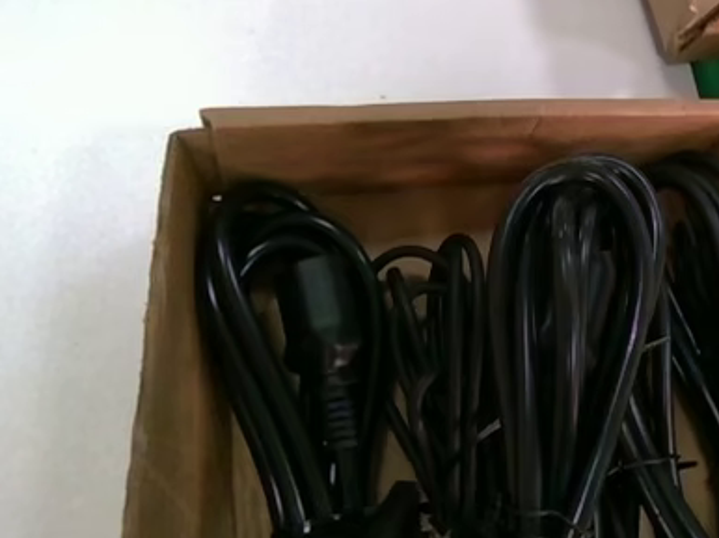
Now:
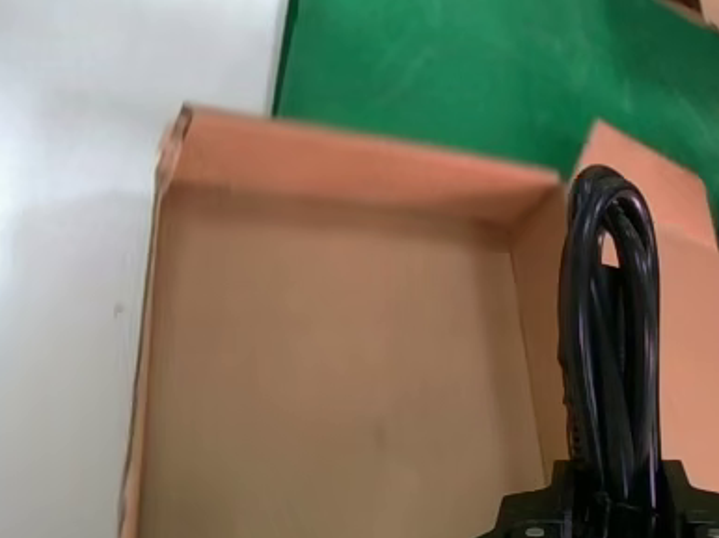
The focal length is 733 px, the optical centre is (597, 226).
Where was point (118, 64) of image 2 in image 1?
out of view
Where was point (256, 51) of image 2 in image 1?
out of view
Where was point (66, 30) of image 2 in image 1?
out of view
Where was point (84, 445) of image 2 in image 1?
out of view
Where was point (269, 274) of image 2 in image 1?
out of view
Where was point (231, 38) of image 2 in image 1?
out of view
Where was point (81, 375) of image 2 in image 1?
out of view
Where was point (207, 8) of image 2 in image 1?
out of view
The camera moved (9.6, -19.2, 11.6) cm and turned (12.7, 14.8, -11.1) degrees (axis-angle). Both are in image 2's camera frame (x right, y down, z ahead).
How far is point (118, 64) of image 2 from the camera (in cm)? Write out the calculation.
In image 1: out of view, so can't triangulate
Depth ≈ 33.0 cm
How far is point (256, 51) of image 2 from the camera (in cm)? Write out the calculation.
In image 1: out of view, so can't triangulate
Depth ≈ 37.7 cm
